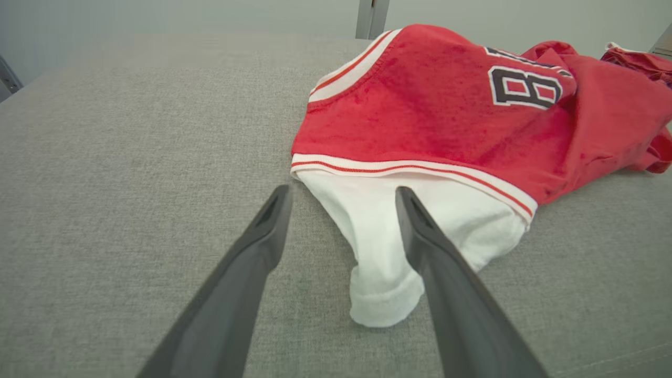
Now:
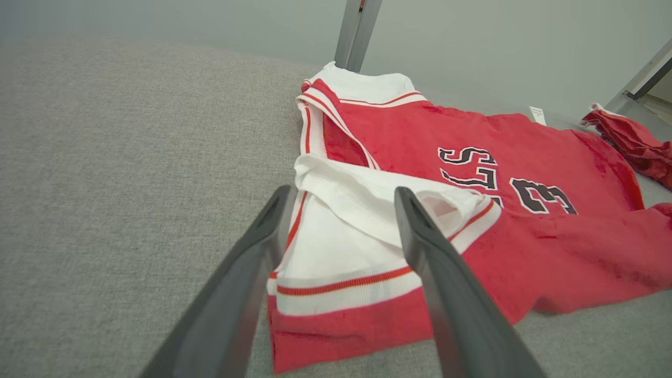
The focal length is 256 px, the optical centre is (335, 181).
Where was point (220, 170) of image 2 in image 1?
[270, 93]
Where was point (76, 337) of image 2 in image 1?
[190, 172]
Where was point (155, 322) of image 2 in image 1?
[238, 165]
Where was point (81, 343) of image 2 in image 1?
[193, 174]
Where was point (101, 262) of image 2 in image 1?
[200, 138]
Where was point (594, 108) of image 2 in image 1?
[610, 47]
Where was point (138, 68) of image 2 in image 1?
[202, 44]
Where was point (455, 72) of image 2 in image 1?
[473, 40]
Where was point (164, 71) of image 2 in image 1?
[220, 44]
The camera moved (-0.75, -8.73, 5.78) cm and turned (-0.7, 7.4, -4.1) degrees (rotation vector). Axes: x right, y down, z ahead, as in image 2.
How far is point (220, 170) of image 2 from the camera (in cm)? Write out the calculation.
Same point in image 1: (270, 93)
Lens distortion: small
Without the rotation = (270, 93) rotated by (0.7, -7.4, 4.1) degrees = (240, 80)
Parallax in y = 80 - 170 = -90 px
Pixels from centre = 80 - 181 = -101 px
Depth = (focal length · move down - pixels from centre · move ahead) / parallax = (256 · (-8.73) - (-101) · 5.78) / (-90) = (-2234.88 - (-583.78)) / (-90) = -1651.1 / (-90) = 18.3 cm
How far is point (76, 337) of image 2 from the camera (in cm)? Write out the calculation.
Same point in image 1: (190, 172)
Lens distortion: too large to triangulate
Depth by eye ≈ 10.7 cm
